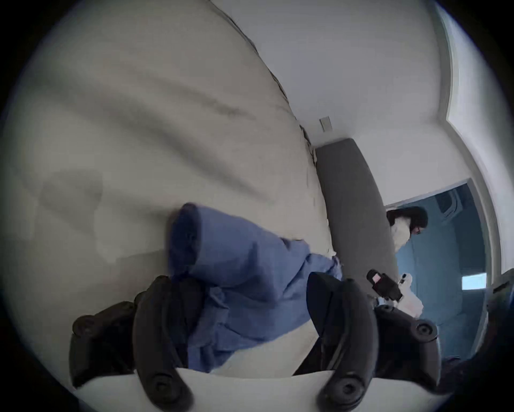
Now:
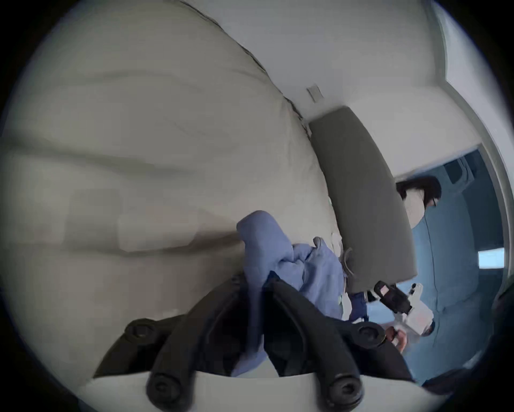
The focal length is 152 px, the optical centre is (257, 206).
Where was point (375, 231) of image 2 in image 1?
[364, 250]
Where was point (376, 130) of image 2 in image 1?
[374, 162]
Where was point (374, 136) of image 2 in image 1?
[372, 167]
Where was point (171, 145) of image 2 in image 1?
[263, 185]
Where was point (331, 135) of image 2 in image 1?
[334, 163]
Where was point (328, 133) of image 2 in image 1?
[331, 161]
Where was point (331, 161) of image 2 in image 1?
[332, 186]
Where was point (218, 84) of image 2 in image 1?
[270, 130]
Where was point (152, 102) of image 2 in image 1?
[252, 152]
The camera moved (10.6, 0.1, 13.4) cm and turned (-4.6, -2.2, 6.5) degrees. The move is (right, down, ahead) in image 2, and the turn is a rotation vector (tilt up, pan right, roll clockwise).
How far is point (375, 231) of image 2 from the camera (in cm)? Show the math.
Match in image 1: (364, 250)
Lens distortion: too large to triangulate
Depth ≈ 75.1 cm
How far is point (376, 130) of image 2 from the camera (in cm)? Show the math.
Match in image 1: (374, 162)
Lens distortion: too large to triangulate
Depth ≈ 93.6 cm
